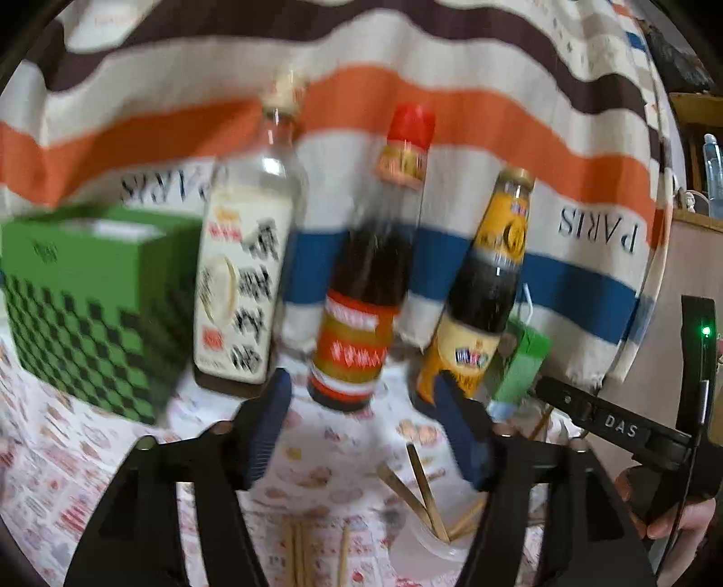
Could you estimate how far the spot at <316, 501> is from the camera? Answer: 22.9 centimetres
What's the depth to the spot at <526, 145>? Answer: 20.3 centimetres
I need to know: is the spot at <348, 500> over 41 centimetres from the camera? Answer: No
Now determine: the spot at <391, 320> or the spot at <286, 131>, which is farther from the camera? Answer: The spot at <391, 320>
